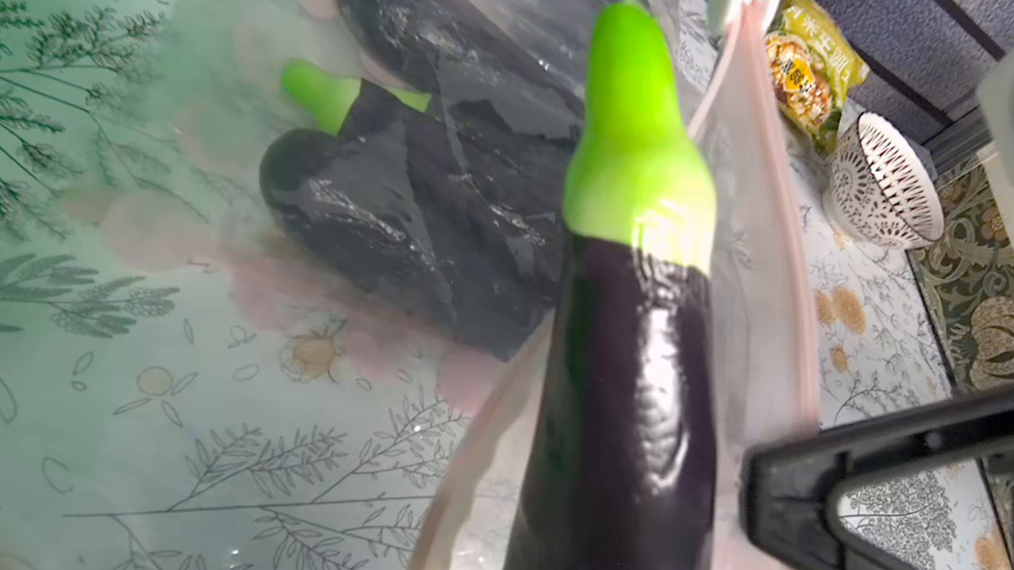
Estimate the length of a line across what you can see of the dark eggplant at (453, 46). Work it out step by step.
Real span: about 4.3 cm
Edge pixels: (422, 90), (479, 11)
Span in pixels = sqrt((479 - 422)^2 + (90 - 11)^2) = 97 px
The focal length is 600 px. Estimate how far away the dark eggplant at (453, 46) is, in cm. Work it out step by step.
Distance = focal length * real span / span in pixels = 600 * 4.3 / 97 = 26.6 cm
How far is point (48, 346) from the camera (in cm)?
17.7
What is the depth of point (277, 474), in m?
0.200
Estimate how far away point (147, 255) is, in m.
0.202
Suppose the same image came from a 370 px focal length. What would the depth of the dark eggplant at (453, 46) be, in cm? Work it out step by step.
Distance = focal length * real span / span in pixels = 370 * 4.3 / 97 = 16.4 cm
